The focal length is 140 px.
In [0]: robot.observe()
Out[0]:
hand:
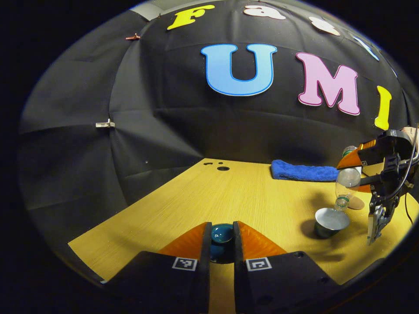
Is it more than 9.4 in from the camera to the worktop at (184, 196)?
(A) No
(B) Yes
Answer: B
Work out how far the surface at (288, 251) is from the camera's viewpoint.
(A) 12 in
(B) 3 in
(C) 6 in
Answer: C
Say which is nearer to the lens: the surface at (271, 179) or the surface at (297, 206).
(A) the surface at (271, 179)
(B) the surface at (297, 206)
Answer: B
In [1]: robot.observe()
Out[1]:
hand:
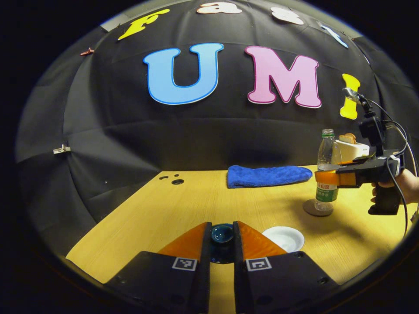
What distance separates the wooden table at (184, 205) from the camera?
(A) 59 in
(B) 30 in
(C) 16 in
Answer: C
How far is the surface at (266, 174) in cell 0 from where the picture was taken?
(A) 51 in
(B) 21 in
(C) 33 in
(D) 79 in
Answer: B
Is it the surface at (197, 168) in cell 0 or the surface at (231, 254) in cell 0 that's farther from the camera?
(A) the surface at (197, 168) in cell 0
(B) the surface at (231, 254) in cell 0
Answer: A
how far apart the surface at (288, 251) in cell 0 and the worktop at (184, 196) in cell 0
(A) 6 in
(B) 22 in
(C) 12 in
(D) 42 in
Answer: C
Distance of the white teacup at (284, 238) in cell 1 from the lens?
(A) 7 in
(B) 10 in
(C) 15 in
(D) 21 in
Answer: A
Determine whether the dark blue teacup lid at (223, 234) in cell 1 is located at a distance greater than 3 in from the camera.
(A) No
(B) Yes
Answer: B
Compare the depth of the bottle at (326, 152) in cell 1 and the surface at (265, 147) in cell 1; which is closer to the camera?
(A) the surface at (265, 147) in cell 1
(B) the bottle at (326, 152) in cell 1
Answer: B
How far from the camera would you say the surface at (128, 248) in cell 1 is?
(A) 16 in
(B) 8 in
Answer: B
